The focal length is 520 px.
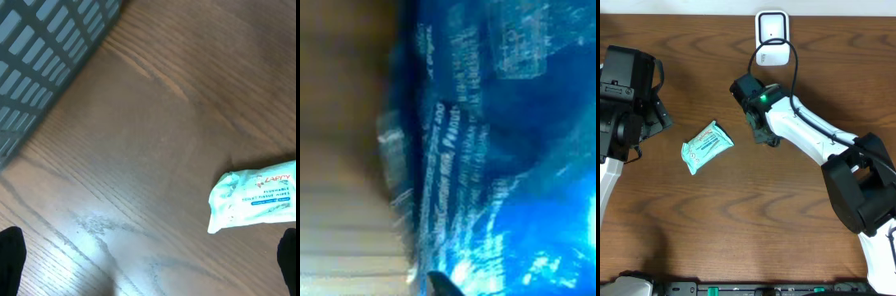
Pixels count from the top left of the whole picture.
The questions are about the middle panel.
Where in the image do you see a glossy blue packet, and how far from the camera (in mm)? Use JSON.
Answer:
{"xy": [545, 122], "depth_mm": 113}

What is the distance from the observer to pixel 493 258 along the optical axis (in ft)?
0.386

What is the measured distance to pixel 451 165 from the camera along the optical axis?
11.1 cm

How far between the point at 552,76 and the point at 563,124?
1.0 centimetres

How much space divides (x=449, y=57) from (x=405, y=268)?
0.049 meters

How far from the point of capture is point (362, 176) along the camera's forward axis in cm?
11.0

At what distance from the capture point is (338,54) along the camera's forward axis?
0.102 metres

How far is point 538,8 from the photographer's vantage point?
4.26 inches

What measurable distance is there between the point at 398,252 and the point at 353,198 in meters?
0.018

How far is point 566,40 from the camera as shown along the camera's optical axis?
0.111 meters

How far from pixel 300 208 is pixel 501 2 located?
59 millimetres

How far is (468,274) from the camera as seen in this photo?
0.384 ft

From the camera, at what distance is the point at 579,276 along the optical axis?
4.96 inches

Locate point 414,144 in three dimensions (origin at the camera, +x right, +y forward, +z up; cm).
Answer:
(-0.7, 11.1, 0.1)

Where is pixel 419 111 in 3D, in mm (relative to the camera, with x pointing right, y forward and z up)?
(-6, 109, 8)
